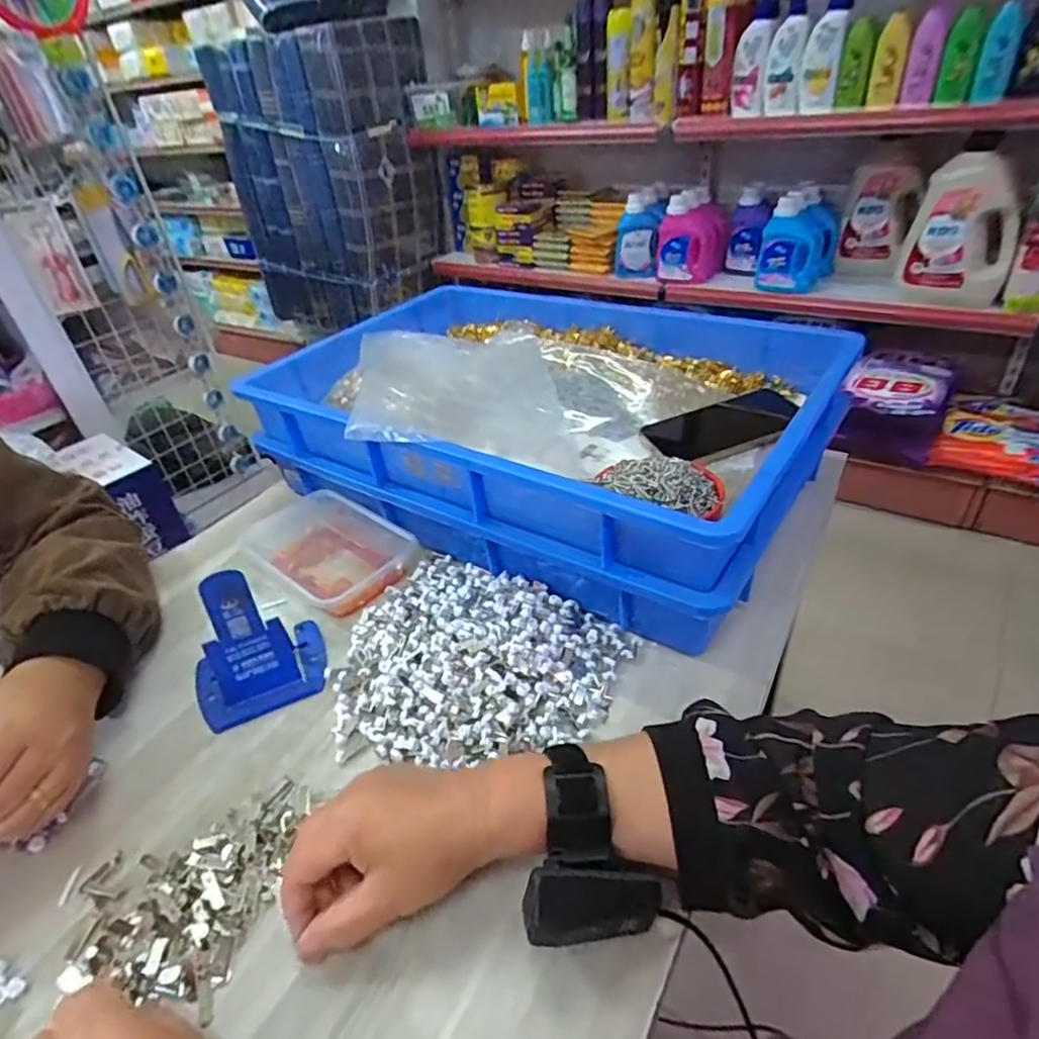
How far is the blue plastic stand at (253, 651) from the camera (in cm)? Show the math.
Edges: (231, 569), (231, 729)
Physical size ≈ 12.7 cm
Apparent size = 729 - 569 = 160 px
Focal length ≈ 620 px
Depth = focal length * physical size / apparent size = 620 * 12.7 / 160 = 49.2 cm
